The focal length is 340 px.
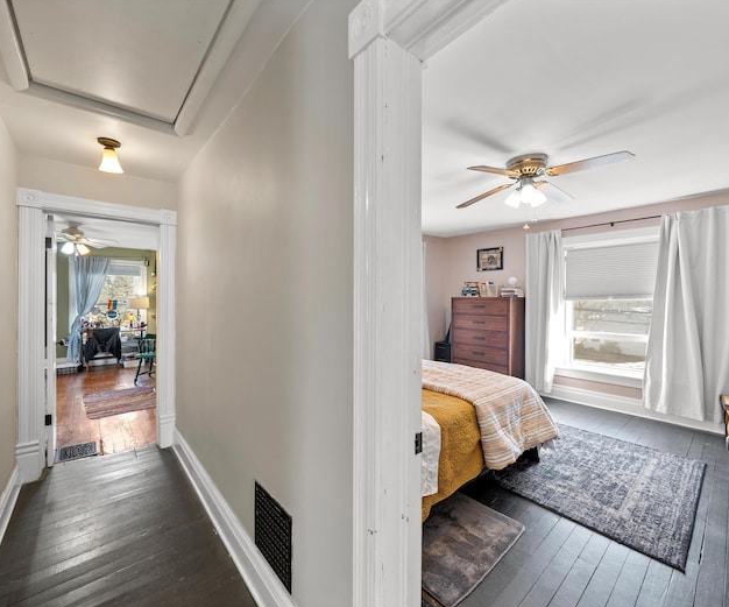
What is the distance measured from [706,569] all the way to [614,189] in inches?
114

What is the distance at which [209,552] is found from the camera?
67.4 inches

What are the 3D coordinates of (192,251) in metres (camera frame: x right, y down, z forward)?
(-1.26, -0.38, 2.47)

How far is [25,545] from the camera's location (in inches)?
68.7

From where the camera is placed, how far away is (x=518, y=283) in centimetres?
487

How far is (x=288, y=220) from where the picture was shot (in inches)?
49.8

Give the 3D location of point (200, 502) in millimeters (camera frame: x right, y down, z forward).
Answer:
(-1036, 1260, 2116)

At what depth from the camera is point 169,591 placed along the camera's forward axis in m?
1.49

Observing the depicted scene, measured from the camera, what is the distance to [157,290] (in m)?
2.89

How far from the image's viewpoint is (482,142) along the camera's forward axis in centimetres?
227

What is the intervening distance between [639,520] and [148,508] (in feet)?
9.83

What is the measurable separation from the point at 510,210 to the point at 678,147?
5.63 ft

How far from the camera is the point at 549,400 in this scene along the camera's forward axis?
4472 mm

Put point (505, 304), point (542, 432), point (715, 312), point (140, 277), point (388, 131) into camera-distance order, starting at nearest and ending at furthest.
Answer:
point (388, 131), point (542, 432), point (715, 312), point (505, 304), point (140, 277)

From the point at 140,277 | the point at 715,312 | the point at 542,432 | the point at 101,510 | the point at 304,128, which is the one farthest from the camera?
the point at 140,277

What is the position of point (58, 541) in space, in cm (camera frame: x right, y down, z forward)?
(-163, 127, 179)

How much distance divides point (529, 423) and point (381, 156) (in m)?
2.41

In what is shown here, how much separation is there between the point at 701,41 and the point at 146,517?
3.57m

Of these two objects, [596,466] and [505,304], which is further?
[505,304]

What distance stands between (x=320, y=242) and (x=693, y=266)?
166 inches

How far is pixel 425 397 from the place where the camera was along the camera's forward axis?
2335 millimetres

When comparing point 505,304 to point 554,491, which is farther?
point 505,304

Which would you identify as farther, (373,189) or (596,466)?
(596,466)
